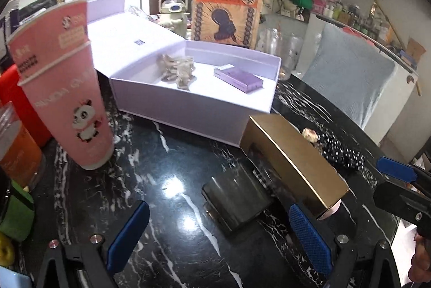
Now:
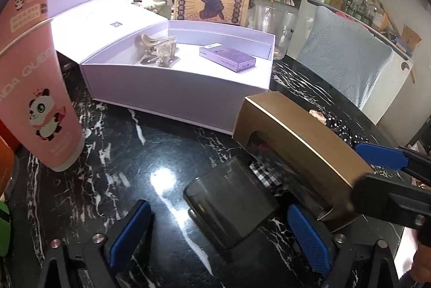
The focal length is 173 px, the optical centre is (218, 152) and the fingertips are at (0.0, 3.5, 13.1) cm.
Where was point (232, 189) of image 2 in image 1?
[239, 189]
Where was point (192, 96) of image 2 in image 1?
[208, 116]
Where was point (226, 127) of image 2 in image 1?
[235, 141]
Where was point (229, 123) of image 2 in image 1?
[237, 138]
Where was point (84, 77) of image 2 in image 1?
[113, 90]
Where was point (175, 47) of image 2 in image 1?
[192, 67]
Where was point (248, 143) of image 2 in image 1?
[251, 155]
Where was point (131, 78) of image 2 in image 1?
[154, 95]
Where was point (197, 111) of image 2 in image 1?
[212, 128]
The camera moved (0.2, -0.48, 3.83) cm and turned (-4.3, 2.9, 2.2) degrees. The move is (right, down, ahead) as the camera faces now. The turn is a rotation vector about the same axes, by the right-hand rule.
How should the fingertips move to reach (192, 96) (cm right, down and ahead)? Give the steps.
Match in image 1: (208, 116)
Lens distortion: small
Without the rotation = (208, 116) rotated by (4.3, -2.9, -2.2) degrees = (197, 103)
Shift in y = 103 - 96 = 7 px, too small to triangulate
Depth by eye ~ 14.6 cm
Right of the camera ~ -2.3 cm
Down from the camera ~ -5.0 cm
Offset = (right, down, depth) - fingertips = (-2.3, -5.0, 14.6) - (0.0, 3.5, 13.1) = (-2.3, -8.5, 1.5) cm
Would the fingertips close on that exact spot? no
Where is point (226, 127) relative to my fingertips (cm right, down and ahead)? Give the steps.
Match in image 1: (235, 141)
Lens distortion: small
Without the rotation = (235, 141) rotated by (4.3, -2.9, -2.2) degrees = (226, 127)
Shift in x = 226 - 226 = 0 px, too small to triangulate
Depth by eye ~ 16.4 cm
Right of the camera = (x - centre x) * depth / focal length = (226 - 218) * 16.4 / 173 = 0.8 cm
Down from the camera = (y - centre y) * depth / focal length = (127 - 152) * 16.4 / 173 = -2.4 cm
Offset = (right, down, depth) - fingertips = (0.8, -2.4, 16.4) - (0.0, 3.5, 13.1) = (0.8, -5.9, 3.3) cm
Would the fingertips close on that exact spot? no
